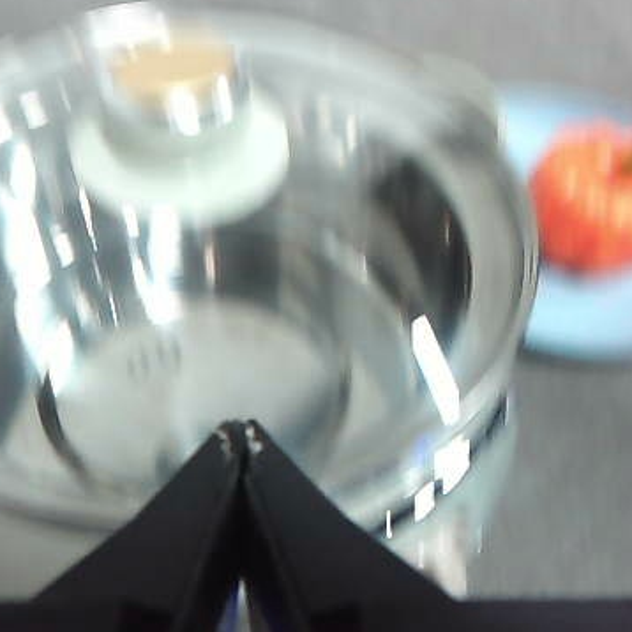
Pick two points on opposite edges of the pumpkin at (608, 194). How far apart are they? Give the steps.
Actual size ~ 8.7 cm
Opposite edges: (593, 122), (625, 271)
Size in pixels = sqrt((625 - 593)**2 + (271 - 122)**2) = 152 px
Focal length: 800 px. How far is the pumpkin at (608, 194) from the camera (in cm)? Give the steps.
Distance from the camera = focal length * actual size / size in pixels = 800 * 8.7 / 152 = 45.8 cm
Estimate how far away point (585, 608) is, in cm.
5.7
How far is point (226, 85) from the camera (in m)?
0.235
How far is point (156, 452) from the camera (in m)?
0.349
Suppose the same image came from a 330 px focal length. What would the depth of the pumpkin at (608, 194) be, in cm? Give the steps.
Distance from the camera = focal length * actual size / size in pixels = 330 * 8.7 / 152 = 18.9 cm
